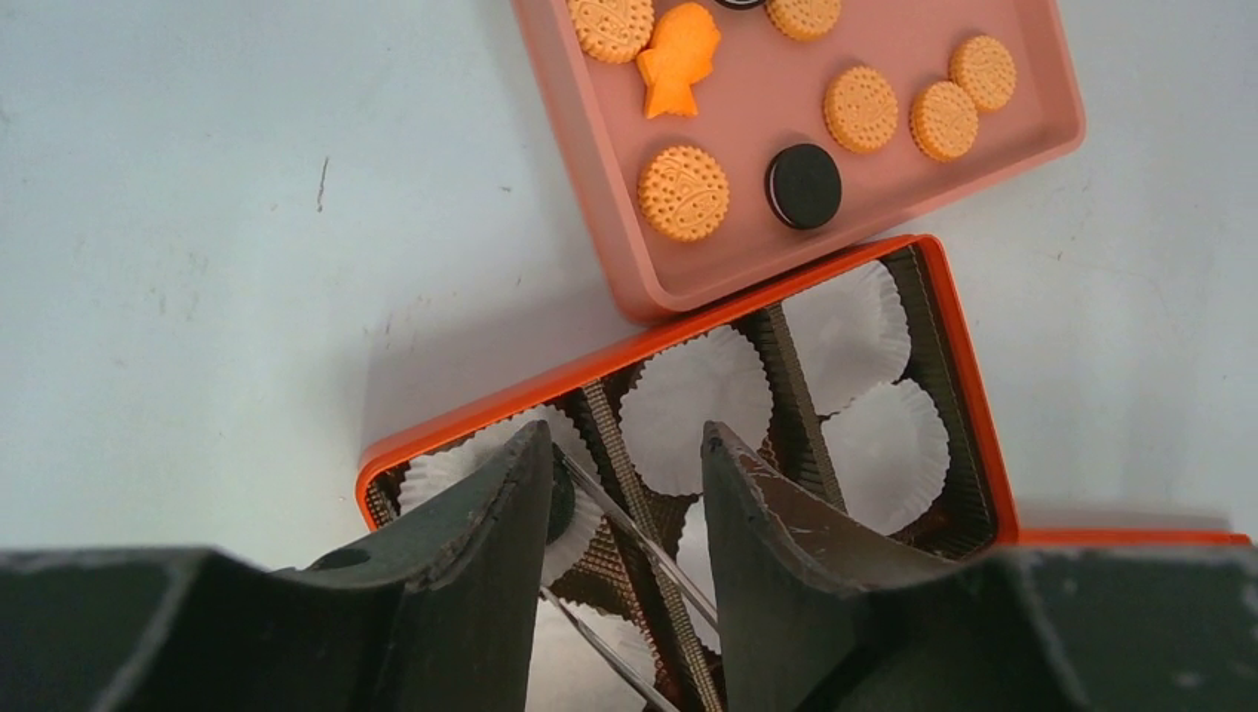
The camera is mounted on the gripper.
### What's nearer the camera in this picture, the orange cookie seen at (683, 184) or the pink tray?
orange cookie

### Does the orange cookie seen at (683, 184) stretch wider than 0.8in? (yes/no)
Yes.

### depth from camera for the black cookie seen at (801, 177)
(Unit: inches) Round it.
14

